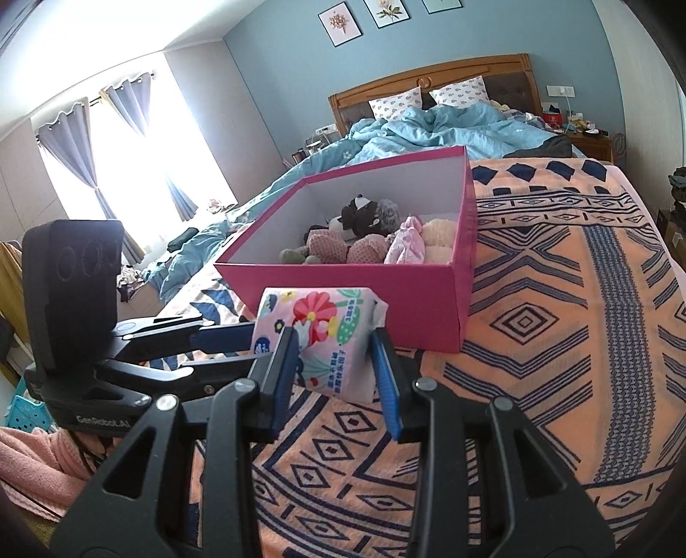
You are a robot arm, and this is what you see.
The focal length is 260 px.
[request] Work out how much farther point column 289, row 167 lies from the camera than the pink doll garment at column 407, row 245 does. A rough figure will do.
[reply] 262 cm
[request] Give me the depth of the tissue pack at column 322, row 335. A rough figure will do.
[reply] 12 cm
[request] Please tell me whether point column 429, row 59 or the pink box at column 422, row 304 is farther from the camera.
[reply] point column 429, row 59
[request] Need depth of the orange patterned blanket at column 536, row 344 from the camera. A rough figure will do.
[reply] 17 cm
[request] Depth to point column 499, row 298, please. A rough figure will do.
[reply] 23 cm
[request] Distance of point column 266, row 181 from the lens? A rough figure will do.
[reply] 275 cm
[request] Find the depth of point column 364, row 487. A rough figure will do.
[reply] 15 cm
